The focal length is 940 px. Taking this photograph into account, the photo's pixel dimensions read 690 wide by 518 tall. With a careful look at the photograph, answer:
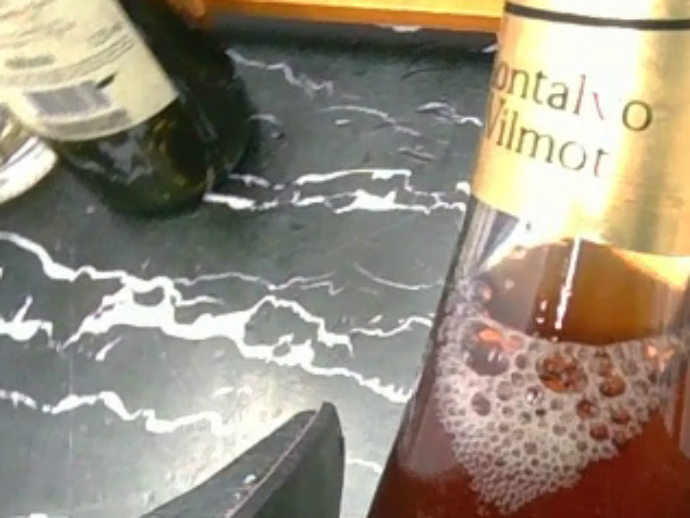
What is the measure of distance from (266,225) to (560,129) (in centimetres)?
28.4

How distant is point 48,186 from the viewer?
15.94 inches

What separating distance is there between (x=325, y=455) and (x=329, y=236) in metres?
0.227

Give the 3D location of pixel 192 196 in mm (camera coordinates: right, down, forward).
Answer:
(-55, -23, 377)

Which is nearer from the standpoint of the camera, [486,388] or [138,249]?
[486,388]

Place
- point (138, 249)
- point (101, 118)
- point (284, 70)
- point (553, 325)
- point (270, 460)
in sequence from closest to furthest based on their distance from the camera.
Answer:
1. point (553, 325)
2. point (270, 460)
3. point (101, 118)
4. point (138, 249)
5. point (284, 70)

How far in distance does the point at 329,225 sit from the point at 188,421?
0.087 m

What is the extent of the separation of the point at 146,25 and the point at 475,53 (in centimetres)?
13.3

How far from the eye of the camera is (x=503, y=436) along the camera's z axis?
9.5 cm

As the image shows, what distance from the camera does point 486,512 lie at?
9.6 centimetres

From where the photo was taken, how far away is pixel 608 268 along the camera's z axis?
0.089 m

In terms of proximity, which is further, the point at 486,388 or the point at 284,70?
the point at 284,70

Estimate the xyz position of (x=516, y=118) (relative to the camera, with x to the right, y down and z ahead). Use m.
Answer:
(0.017, -0.014, 0.092)

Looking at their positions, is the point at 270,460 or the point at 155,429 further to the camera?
the point at 155,429

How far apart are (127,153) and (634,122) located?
0.284m

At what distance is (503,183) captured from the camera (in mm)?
94

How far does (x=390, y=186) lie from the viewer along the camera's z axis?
1.189 feet

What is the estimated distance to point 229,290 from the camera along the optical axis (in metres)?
0.358

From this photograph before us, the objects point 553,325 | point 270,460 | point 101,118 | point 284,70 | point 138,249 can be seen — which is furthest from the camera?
point 284,70

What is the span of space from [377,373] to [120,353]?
96 mm

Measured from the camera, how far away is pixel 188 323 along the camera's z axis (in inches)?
14.01

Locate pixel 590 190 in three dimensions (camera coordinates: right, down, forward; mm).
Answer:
(23, -7, 88)

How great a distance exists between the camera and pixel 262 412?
1.084 feet
